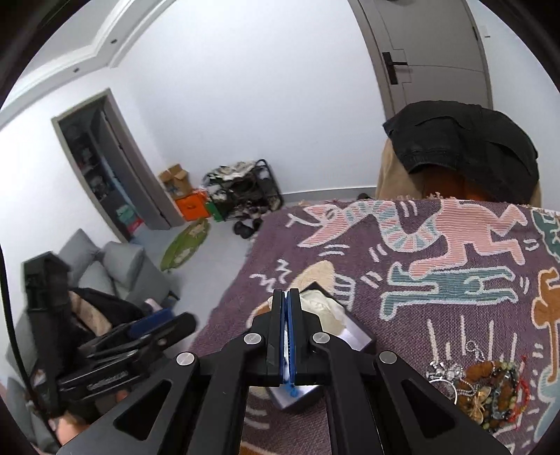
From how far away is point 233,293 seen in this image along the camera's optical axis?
1.165 feet

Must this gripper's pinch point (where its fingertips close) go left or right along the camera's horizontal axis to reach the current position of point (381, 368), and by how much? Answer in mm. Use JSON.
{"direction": "right", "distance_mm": 33}

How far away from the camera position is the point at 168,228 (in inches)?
104.96

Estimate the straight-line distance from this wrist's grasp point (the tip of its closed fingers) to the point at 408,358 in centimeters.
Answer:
18.5

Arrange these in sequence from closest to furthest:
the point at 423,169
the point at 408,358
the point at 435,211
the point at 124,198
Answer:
the point at 408,358
the point at 435,211
the point at 423,169
the point at 124,198

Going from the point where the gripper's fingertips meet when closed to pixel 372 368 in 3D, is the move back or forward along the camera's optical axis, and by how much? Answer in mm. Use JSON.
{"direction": "back", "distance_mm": 65}

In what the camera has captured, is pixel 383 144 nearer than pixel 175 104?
Yes

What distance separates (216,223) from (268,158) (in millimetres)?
919

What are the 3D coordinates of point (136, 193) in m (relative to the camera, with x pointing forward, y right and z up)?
(2.361, -1.966, 0.634)

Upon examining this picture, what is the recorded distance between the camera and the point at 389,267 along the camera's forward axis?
0.296 m

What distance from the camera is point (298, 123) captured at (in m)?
1.467

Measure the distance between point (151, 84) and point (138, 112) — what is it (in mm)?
452

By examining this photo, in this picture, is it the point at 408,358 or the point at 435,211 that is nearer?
the point at 408,358

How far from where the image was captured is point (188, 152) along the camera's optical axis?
6.507 ft

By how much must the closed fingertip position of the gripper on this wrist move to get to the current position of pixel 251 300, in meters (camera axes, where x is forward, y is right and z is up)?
(0.209, -0.053, -0.060)

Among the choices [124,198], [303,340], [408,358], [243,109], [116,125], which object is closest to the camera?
[303,340]

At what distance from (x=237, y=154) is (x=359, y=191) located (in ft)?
3.733

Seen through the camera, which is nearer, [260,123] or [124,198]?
[260,123]

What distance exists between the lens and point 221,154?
189.4cm

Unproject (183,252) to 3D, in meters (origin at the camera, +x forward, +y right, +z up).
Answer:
(2.048, -1.027, -0.122)

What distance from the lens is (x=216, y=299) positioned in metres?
1.413

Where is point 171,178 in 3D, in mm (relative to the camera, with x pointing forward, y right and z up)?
(2148, -1268, 708)

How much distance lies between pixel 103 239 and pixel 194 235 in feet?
3.385

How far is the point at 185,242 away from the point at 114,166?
5.193ft

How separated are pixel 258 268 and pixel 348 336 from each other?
8.82 inches

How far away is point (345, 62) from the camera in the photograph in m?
1.016

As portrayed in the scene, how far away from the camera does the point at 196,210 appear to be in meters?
2.401
